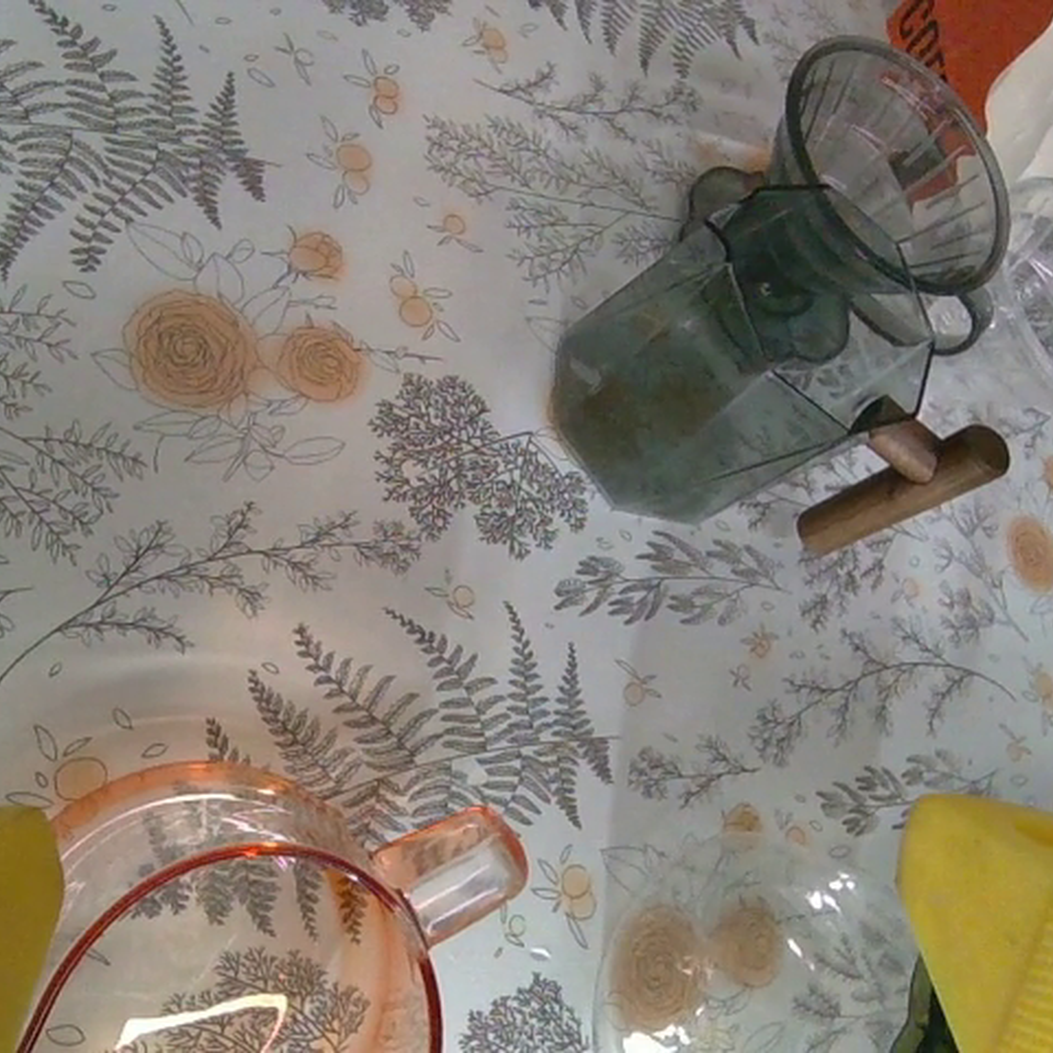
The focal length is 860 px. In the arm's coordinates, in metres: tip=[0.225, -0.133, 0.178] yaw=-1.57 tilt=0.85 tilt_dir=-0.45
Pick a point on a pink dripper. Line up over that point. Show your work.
Pink dripper: at (224, 944)
Where the gripper would land: (285, 817)
Error right in the picture ~ 0.006 m, ignoring height (the point only appears left of the landing spot because of the viewpoint)
Error up in the picture ~ -0.035 m
Picture right, in the arm's axes = (cos(yaw), sin(yaw)) = (cos(-1.57), sin(-1.57)) = (0.001, -1.000)
Picture up, in the arm's axes = (-sin(yaw), cos(yaw)) = (1.000, 0.001)
Move = error right * picture right + error up * picture up = 0.006 * (0.001, -1.000) + (-0.035) * (1.000, 0.001) = (-0.035, -0.006) m
Target = tip + move = (0.225, -0.133) + (-0.035, -0.006) = (0.190, -0.139) m
Length of the move = sqrt((-0.035)**2 + (-0.006)**2) = 0.036 m
Lined up before moving (within 0.02 m)? 0.036 >= 0.02, so no
